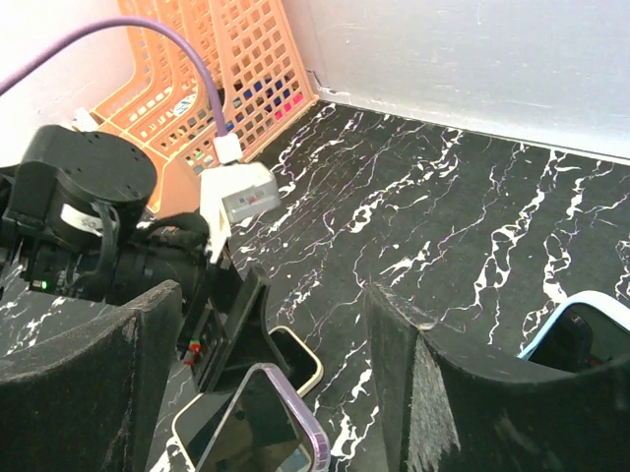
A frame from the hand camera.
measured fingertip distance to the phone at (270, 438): 0.135m
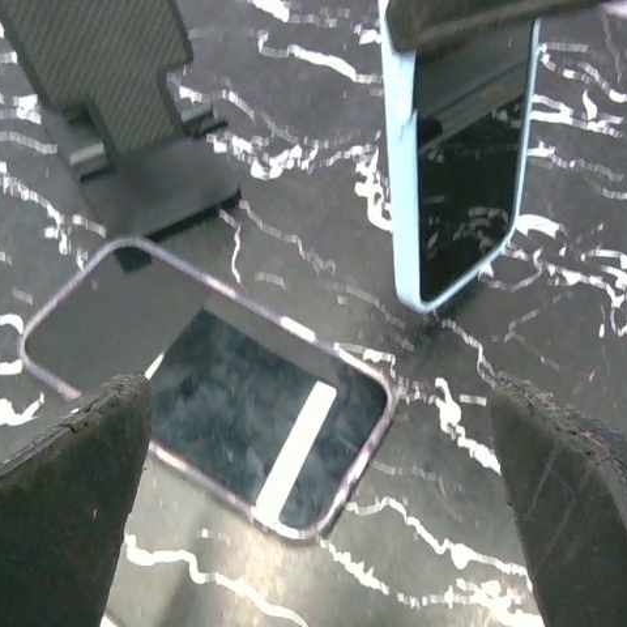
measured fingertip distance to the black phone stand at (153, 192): 0.181m
